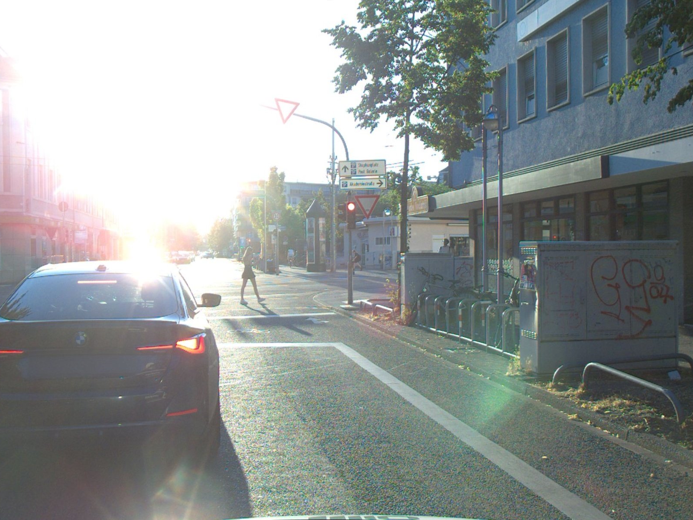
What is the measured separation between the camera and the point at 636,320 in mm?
9162

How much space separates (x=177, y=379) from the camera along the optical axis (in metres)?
4.58

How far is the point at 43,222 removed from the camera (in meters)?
42.6

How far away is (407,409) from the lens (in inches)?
284

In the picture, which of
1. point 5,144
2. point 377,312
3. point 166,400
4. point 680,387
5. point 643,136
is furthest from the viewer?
point 5,144

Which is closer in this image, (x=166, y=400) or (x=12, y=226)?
(x=166, y=400)

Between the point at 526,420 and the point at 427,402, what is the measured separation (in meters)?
1.16

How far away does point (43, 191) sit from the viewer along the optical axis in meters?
45.2

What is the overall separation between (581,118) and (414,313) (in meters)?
6.56

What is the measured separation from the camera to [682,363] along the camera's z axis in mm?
9513

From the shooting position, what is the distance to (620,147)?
15615 mm

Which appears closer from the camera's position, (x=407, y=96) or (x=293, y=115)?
(x=407, y=96)

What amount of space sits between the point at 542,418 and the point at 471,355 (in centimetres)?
376

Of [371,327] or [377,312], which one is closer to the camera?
[371,327]

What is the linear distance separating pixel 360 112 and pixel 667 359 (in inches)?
354

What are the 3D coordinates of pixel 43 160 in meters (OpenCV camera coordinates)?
(-19.69, -6.18, 44.81)

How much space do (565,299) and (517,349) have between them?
88.9 inches

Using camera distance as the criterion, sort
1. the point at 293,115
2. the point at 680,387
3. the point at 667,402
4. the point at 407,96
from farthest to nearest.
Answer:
the point at 293,115
the point at 407,96
the point at 680,387
the point at 667,402

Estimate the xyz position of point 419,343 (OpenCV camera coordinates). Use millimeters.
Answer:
(1284, 1418, 12468)

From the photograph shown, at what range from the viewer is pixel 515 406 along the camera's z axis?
292 inches

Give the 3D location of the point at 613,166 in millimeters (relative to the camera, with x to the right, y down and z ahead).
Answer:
(4990, -1675, 13241)

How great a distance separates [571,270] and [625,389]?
183 cm

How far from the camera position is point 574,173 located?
1430 centimetres
